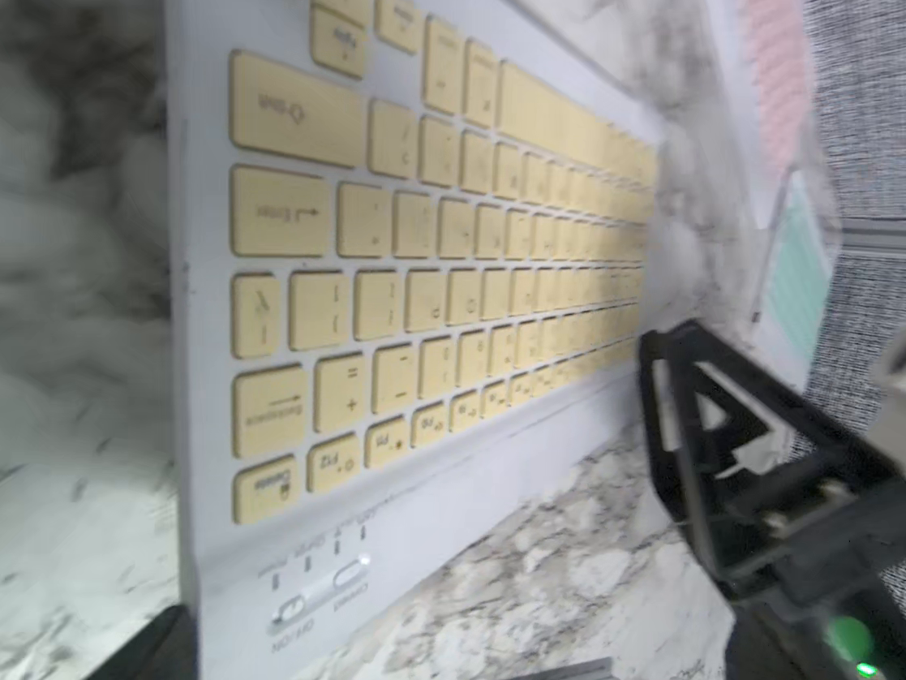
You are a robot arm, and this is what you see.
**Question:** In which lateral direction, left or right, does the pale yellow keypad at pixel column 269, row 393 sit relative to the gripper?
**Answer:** Left

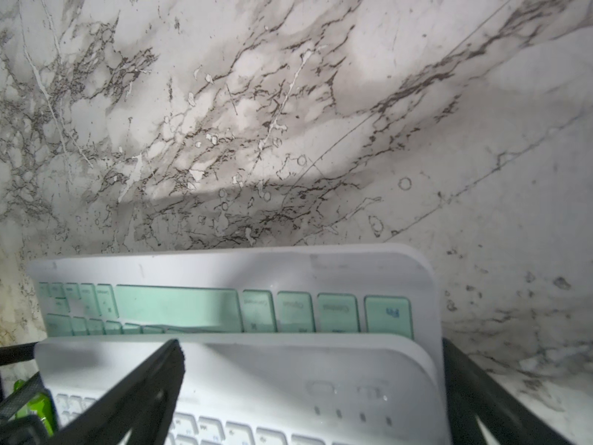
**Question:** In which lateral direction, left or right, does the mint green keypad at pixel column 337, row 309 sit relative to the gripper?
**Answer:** Right

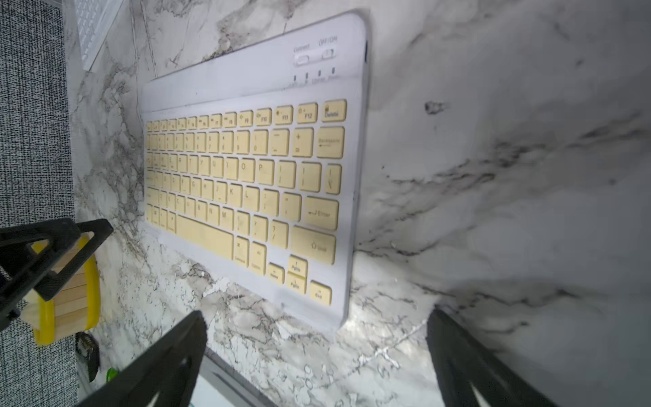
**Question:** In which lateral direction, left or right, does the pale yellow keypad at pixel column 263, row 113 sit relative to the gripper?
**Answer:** Left

